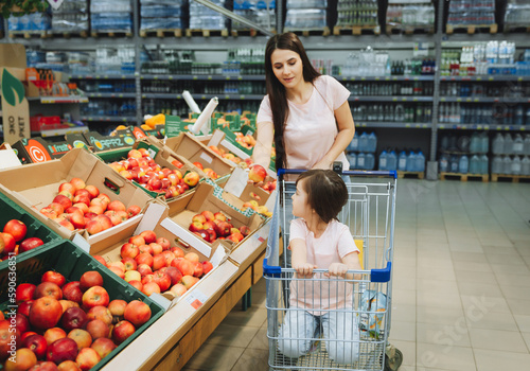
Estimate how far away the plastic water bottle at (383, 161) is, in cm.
868.8
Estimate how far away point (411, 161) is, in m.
8.555
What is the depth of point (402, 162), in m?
8.578
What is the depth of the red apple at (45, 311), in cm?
161.8
